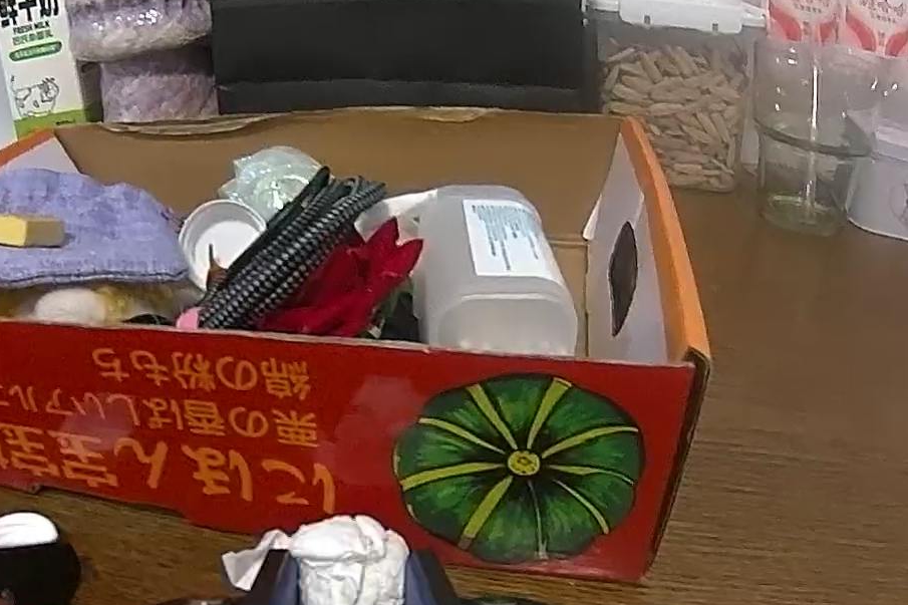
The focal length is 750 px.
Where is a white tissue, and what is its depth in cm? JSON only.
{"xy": [351, 561], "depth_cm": 14.5}
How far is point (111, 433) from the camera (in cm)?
20.4
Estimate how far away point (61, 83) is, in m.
0.57
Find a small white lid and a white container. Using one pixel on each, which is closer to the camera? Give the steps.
Small white lid: pixel (224, 226), depth: about 33.5 cm
White container: pixel (491, 289), depth: about 19.7 cm
Compare the depths: 19.7 < 33.5
Answer: white container
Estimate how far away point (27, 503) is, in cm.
23.4
